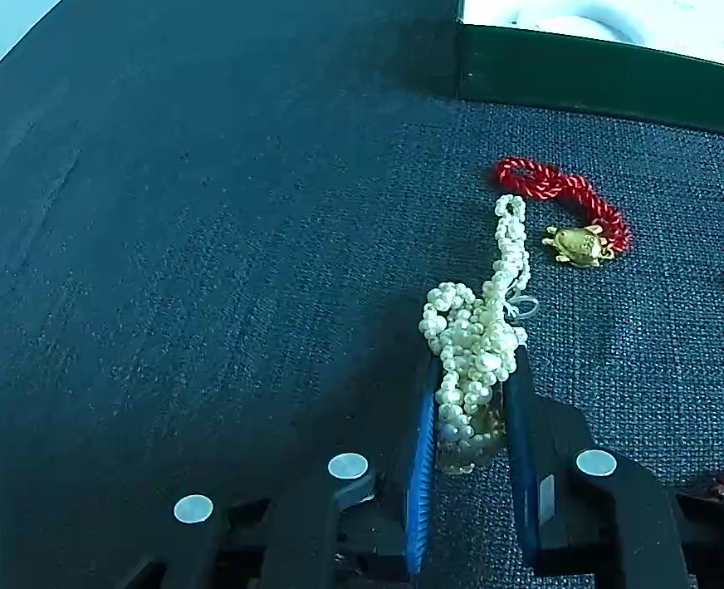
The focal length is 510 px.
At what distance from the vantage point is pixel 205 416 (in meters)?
0.139

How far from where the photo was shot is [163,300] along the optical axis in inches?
6.34

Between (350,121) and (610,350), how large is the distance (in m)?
0.129

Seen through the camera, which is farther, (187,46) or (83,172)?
(187,46)

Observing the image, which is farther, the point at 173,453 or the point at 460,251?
the point at 460,251

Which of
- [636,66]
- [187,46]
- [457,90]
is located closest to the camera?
[636,66]

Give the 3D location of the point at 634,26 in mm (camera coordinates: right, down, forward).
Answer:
(137, -139, 209)

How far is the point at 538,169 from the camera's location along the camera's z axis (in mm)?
161

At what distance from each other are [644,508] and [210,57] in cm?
26.0

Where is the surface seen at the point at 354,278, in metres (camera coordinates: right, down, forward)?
(-0.002, -0.005, 0.155)

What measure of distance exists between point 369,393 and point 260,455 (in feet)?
0.114

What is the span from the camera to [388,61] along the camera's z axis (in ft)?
0.702

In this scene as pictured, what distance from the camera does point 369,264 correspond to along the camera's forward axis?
0.517ft

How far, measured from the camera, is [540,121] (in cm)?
18.2

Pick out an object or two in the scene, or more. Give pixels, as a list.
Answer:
- bunched white pearl necklace (477, 333)

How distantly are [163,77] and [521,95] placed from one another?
0.179 metres

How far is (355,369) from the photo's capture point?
5.53 inches

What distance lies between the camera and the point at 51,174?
206 millimetres
